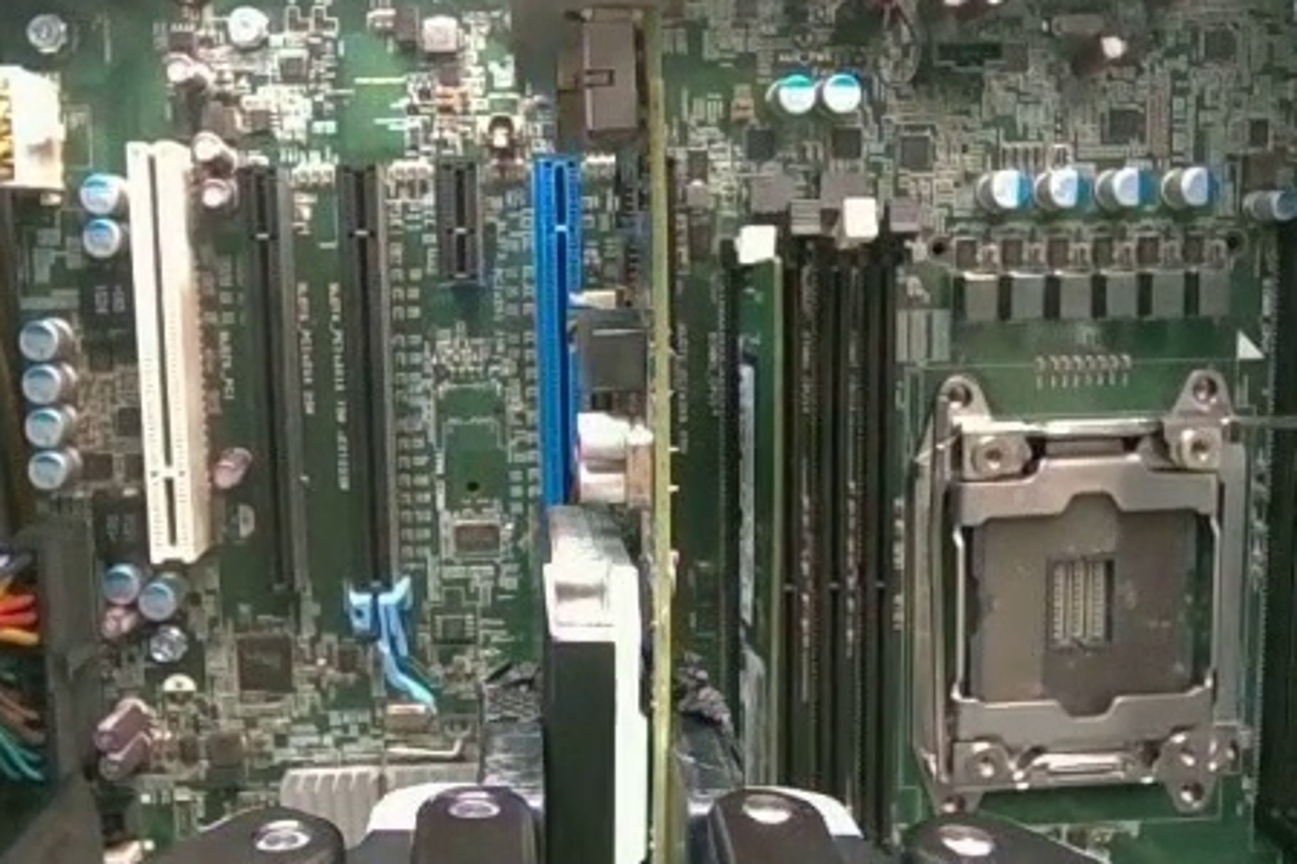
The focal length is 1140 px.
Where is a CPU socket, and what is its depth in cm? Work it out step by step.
Pixel: (1076, 564)
Endpoints: (1075, 783), (1079, 419)
Size in the image = sqrt((1079 - 1075)^2 + (783 - 419)^2) = 364 px
Actual size ≈ 8.3 cm
Distance from the camera = focal length * actual size / size in the image = 1140 * 8.3 / 364 = 26.0 cm
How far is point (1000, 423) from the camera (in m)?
0.25
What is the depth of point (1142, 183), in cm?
24.5
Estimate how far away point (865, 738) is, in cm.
25.4
